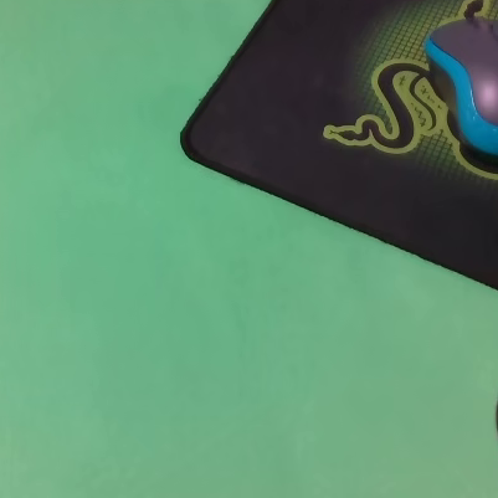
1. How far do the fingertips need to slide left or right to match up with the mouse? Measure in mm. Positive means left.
-169
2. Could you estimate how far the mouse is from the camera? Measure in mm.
394
